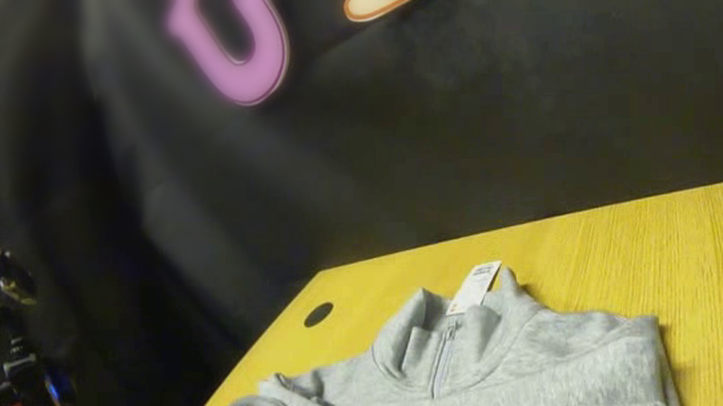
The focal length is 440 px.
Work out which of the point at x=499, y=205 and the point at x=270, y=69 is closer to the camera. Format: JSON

{"answer": "point at x=499, y=205"}

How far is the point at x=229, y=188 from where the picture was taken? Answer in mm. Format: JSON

{"answer_mm": 793}

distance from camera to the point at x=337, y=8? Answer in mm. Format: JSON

{"answer_mm": 500}

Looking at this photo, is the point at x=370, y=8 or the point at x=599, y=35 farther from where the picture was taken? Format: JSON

{"answer": "point at x=370, y=8"}

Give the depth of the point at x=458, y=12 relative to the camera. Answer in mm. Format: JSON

{"answer_mm": 433}

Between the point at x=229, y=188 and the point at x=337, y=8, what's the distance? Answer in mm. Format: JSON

{"answer_mm": 427}

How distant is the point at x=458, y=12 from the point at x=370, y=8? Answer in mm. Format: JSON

{"answer_mm": 108}

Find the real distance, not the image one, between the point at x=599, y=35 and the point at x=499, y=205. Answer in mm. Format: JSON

{"answer_mm": 265}

